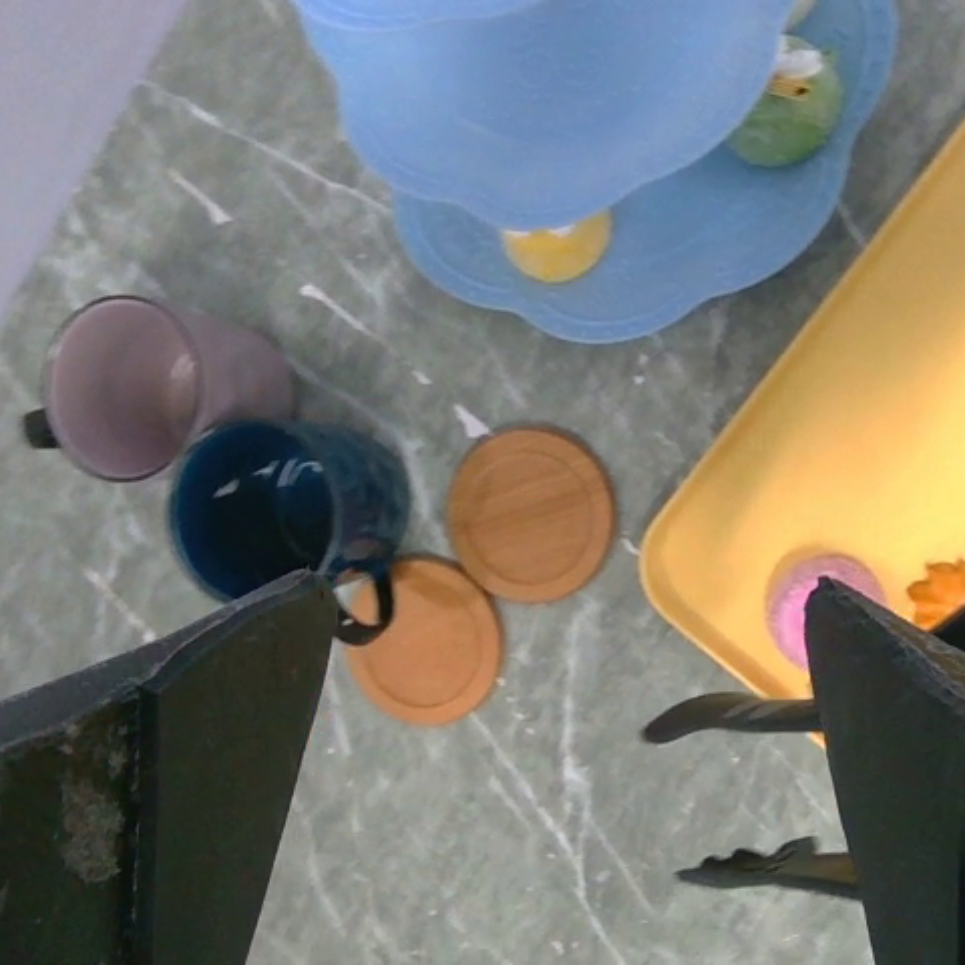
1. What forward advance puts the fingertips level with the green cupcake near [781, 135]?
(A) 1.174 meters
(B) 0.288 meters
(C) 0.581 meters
(B)
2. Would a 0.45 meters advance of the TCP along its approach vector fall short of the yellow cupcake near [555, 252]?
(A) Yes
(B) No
(B)
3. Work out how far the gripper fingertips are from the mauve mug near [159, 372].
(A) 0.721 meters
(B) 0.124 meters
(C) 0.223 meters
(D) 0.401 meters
(D)
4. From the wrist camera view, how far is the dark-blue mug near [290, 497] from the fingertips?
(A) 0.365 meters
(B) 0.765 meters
(A)
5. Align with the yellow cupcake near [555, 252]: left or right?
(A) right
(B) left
(B)
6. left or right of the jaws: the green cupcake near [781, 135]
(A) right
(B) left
(A)
